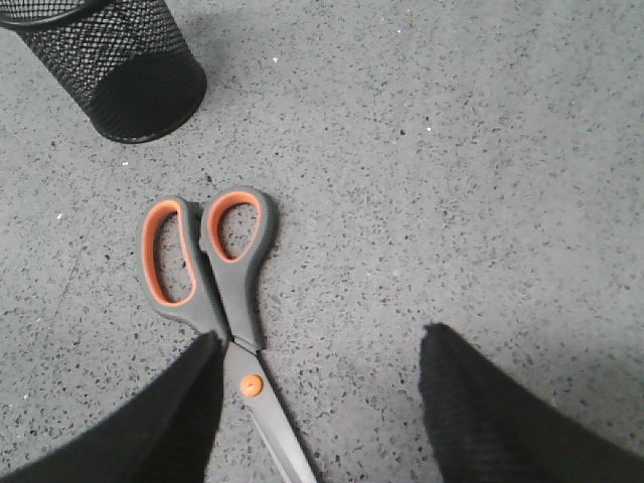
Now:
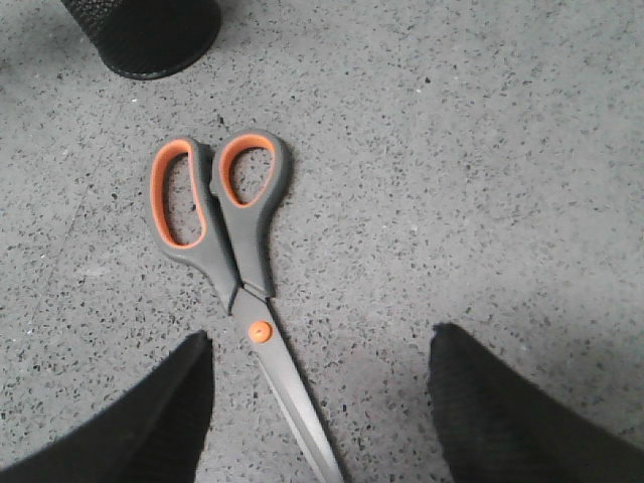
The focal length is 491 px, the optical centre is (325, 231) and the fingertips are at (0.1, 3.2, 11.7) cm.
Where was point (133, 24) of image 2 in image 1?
[122, 93]
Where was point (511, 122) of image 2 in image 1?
[483, 168]
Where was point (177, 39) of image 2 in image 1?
[165, 105]
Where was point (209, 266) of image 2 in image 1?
[200, 321]
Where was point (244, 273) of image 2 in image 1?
[235, 327]
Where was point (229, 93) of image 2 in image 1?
[216, 152]
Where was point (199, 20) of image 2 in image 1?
[186, 85]
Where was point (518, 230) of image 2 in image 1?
[496, 272]
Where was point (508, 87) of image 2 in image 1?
[478, 135]
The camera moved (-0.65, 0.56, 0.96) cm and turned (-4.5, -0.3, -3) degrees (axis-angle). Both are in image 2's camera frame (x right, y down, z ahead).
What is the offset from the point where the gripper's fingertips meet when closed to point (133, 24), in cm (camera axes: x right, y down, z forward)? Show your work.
Match in image 1: (122, 93)
Lens distortion: small
With the camera's turn undone = (122, 93) rotated by (4.5, 0.3, 3) degrees = (128, 40)
Parallax in y = 40 - 24 = 16 px
Pixels from centre = 40 - 231 = -191 px
Depth = (focal length * move down - pixels from centre * move ahead) / parallax = (491 * 0.56 - (-191) * 0.96) / 16 = (274.96 - (-183.36)) / 16 = 458.32 / 16 = 28.6 cm
Right of the camera: about -11.1 cm
Down from the camera: about -11.9 cm
Offset = (right, down, depth) - fingertips = (-11.1, -11.9, 28.6) - (0.1, 3.2, 11.7) = (-11.2, -15.1, 16.9) cm
Between the fingers? no
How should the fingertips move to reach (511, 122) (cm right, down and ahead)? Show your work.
Match in image 1: (483, 168)
Lens distortion: small
With the camera's turn undone = (483, 168) rotated by (4.5, 0.3, 3) degrees = (492, 137)
Parallax in x = 492 - 511 = -19 px
Pixels from centre = 492 - 325 = 167 px
Depth = (focal length * move right - pixels from centre * move ahead) / parallax = (491 * (-0.65) - 167 * 0.96) / (-19) = (-319.15 - 160.32) / (-19) = -479.47 / (-19) = 25.2 cm
Right of the camera = (x - centre x) * depth / focal length = (511 - 325) * 25.2 / 491 = 9.5 cm
Down from the camera = (y - centre y) * depth / focal length = (122 - 231) * 25.2 / 491 = -5.6 cm
Offset = (right, down, depth) - fingertips = (9.5, -5.6, 25.2) - (0.1, 3.2, 11.7) = (9.4, -8.8, 13.5) cm
Between the fingers? no
